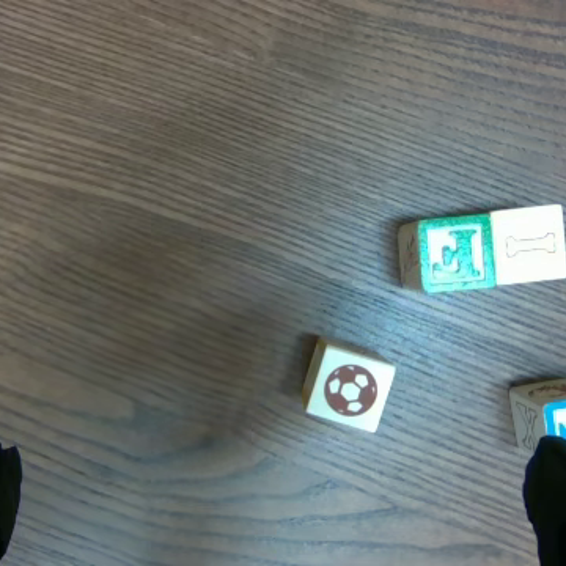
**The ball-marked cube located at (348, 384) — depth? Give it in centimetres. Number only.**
21.1

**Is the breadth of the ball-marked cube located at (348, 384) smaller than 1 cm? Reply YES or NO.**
NO.

